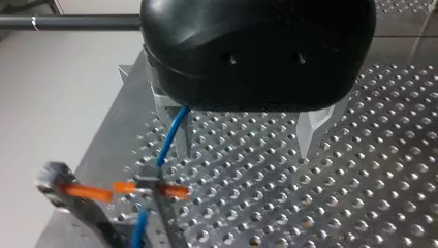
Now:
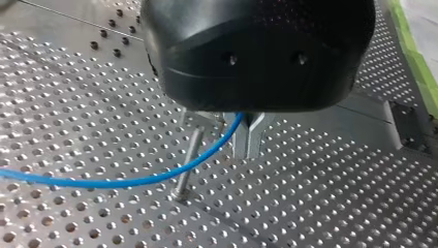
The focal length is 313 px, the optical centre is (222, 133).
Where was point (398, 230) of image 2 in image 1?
out of view
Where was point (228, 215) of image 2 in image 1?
out of view
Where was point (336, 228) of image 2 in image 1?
out of view
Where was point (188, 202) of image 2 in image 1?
out of view
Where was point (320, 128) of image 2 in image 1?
out of view
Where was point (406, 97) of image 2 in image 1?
out of view
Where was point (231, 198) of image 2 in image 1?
out of view
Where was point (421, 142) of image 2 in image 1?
out of view
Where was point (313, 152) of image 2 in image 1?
out of view
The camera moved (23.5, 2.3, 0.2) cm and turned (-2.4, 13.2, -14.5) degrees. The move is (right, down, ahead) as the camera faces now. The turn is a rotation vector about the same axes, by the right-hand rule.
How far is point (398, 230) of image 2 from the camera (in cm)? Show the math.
Same point in image 1: out of view, so can't triangulate
Estimated depth ≈ 36.3 cm
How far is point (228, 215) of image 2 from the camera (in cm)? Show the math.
Same point in image 1: out of view, so can't triangulate
Estimated depth ≈ 31.6 cm
